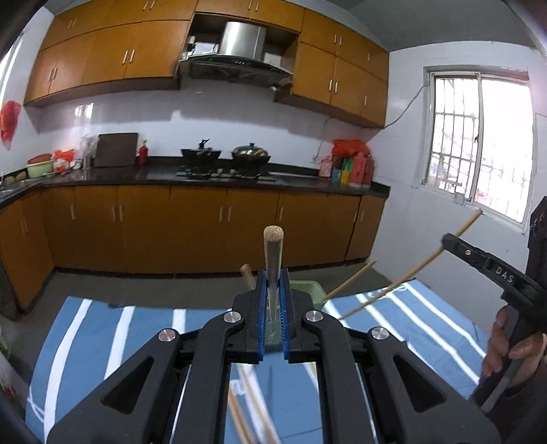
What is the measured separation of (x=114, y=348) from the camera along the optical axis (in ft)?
0.91

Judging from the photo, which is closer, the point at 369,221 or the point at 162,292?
the point at 162,292

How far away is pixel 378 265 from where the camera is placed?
202.9 centimetres

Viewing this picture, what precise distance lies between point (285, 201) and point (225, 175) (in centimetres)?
47.5

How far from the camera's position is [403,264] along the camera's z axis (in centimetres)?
173.1

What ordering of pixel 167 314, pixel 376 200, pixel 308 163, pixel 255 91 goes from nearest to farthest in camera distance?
1. pixel 167 314
2. pixel 255 91
3. pixel 376 200
4. pixel 308 163

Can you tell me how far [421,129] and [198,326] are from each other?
215.4 cm

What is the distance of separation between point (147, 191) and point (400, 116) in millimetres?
2305

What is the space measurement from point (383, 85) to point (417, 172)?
3.355ft

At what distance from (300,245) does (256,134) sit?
3.512 ft

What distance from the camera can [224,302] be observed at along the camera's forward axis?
135.5cm

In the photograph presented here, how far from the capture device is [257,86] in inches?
65.92

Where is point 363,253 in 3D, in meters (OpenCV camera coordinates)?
(0.953, 0.339, 2.096)

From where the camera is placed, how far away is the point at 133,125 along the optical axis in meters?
1.41

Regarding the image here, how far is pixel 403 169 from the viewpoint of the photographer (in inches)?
67.80

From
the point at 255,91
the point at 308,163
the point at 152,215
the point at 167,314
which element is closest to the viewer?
the point at 167,314

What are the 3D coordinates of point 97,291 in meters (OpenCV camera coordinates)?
(-1.268, 0.499, 1.068)

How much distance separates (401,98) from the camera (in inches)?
62.89

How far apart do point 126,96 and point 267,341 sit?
206.1 centimetres

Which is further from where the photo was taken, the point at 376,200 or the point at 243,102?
the point at 376,200

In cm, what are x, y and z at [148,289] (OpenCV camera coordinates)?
(-90.0, 48.4, 128.0)

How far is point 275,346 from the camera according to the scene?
1.240ft

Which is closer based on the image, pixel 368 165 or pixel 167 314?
pixel 167 314
